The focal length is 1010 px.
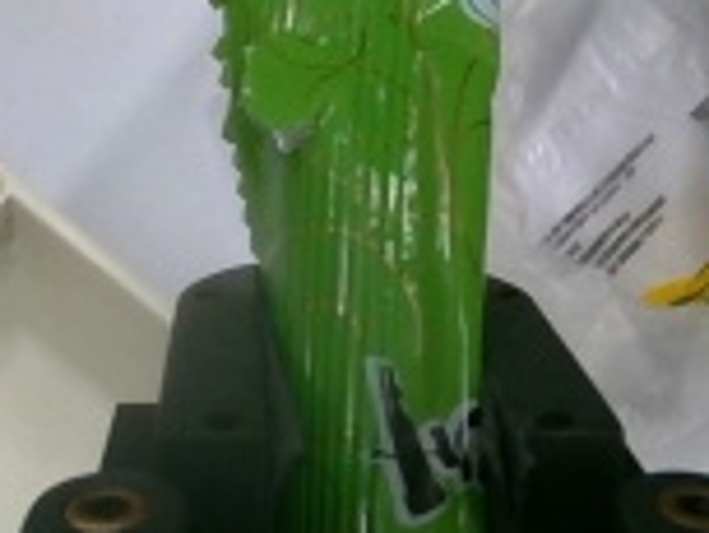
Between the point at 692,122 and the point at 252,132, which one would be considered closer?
the point at 252,132

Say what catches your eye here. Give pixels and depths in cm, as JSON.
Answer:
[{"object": "packet", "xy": [368, 81], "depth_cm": 9.2}, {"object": "bag", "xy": [678, 108], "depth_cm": 42.6}]

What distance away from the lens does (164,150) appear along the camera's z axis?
1.152 ft

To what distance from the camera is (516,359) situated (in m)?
0.091

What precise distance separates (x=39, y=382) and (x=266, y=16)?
240mm

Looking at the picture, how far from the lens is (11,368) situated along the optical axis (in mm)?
307

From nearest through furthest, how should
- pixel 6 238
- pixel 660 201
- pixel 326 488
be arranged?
pixel 326 488, pixel 6 238, pixel 660 201

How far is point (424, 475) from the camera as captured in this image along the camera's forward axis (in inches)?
3.31

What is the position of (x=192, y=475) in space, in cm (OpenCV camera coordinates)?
(-1.3, 1.6, 7.6)

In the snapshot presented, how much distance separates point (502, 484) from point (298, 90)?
3.9 centimetres

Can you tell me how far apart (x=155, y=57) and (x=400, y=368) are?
29.9 centimetres

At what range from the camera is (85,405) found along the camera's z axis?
31.0cm

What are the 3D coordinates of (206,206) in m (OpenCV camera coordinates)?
(-0.052, -0.021, 0.348)

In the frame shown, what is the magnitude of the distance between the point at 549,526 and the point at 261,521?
0.87 inches

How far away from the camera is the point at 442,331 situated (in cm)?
8.7

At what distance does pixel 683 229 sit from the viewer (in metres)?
0.406

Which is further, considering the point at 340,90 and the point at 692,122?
the point at 692,122

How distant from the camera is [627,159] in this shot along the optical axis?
1.342ft
